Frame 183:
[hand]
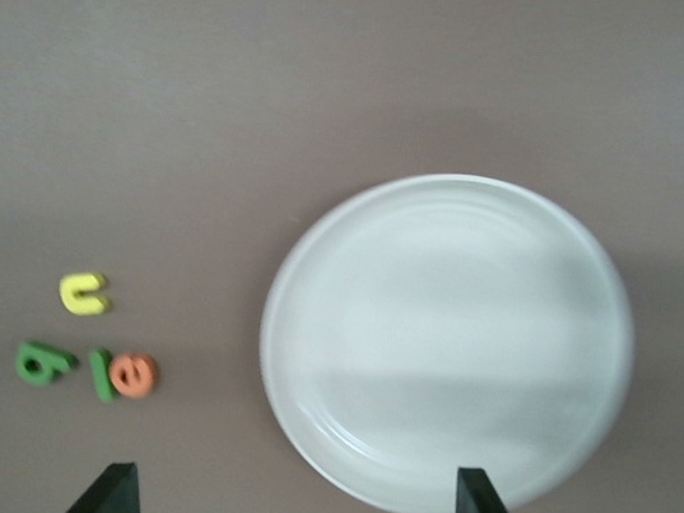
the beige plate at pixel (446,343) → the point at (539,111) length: 13.7 cm
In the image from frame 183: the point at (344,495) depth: 33.7 cm
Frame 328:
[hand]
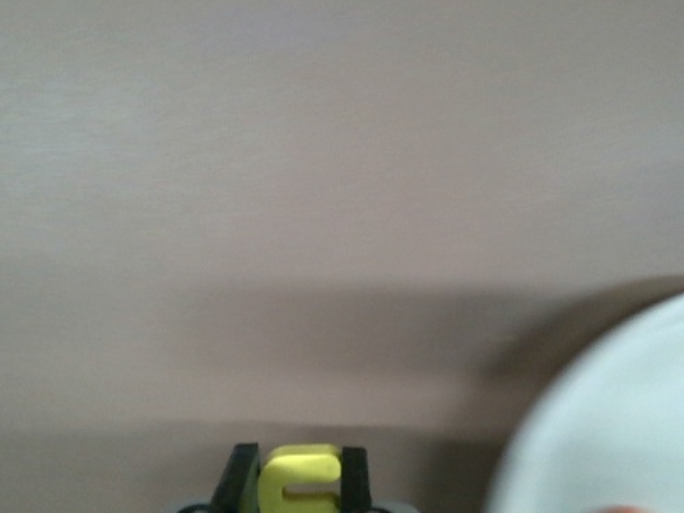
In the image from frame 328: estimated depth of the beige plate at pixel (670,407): 19.2 cm
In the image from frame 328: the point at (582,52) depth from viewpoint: 19.0 cm
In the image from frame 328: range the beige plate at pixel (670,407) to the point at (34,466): 22.8 cm
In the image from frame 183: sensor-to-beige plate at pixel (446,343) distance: 31.3 cm
